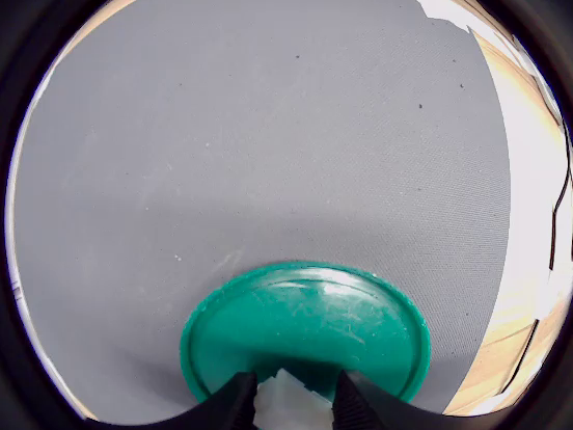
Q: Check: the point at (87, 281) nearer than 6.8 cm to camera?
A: no
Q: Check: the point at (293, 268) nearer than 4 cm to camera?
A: no
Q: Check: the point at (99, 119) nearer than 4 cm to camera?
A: no
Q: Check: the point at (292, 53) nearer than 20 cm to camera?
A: yes
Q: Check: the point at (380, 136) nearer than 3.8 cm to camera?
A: no
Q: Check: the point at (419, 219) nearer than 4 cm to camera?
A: no
